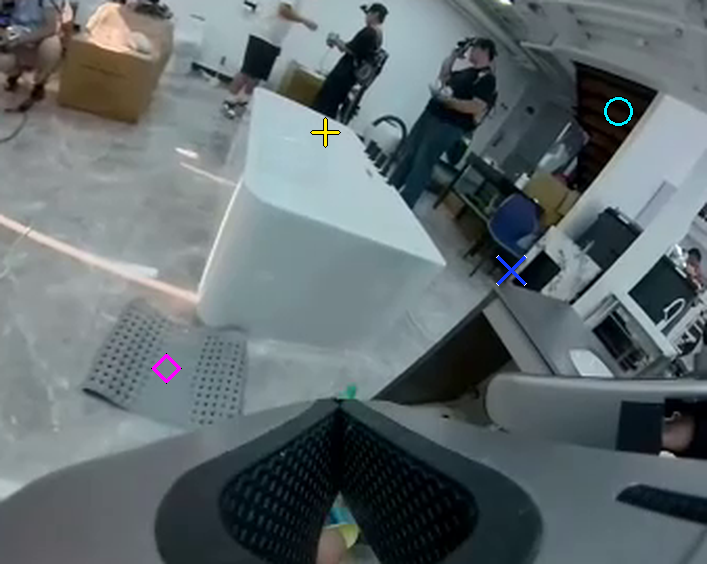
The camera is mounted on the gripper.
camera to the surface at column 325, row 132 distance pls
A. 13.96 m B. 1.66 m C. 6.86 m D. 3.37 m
B.
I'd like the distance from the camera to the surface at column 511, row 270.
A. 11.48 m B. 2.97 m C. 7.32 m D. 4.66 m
B.
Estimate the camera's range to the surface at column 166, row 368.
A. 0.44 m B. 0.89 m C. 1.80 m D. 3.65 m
B.
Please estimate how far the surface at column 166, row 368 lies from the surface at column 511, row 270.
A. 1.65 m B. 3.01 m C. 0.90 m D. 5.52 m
B.
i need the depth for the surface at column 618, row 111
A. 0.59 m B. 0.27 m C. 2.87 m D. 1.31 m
C.
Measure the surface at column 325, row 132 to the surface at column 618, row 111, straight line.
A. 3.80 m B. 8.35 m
A.
